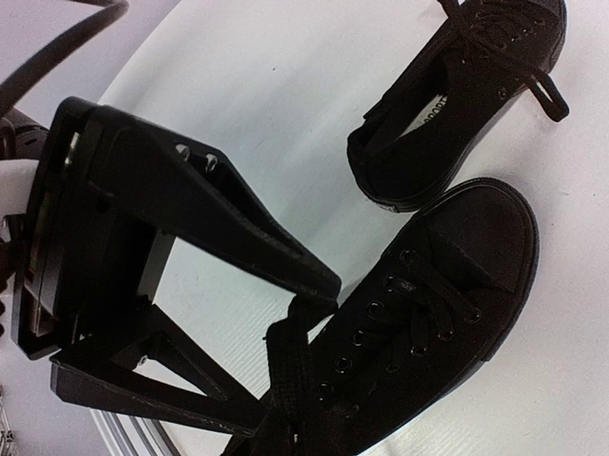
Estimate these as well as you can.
> I want to know how far the surface at (30, 116) is from the camera.
(A) 8.8 inches
(B) 17.0 inches
(C) 2.4 inches
(D) 4.6 inches
B
> Checking: how far is the surface at (365, 136) from my camera right now?
(A) 6.7 inches
(B) 13.5 inches
A
> Estimate, in the real 3D scene, the distance from the surface at (365, 136) to the surface at (30, 116).
(A) 23.7 inches
(B) 12.2 inches
A
> From where the camera stands, is the surface at (492, 180) or the surface at (53, 193) closer?
(A) the surface at (492, 180)
(B) the surface at (53, 193)
B
